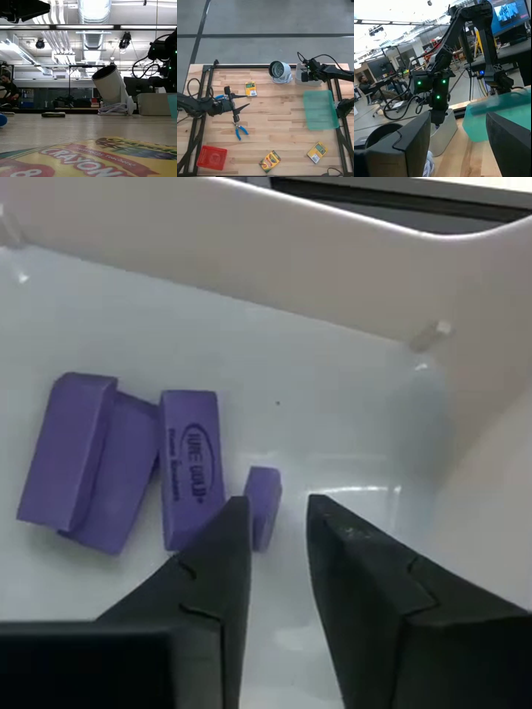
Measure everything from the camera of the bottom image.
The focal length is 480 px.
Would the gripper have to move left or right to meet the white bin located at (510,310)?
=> Right.
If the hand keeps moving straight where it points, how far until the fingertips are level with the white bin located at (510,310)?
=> Around 0.040m.
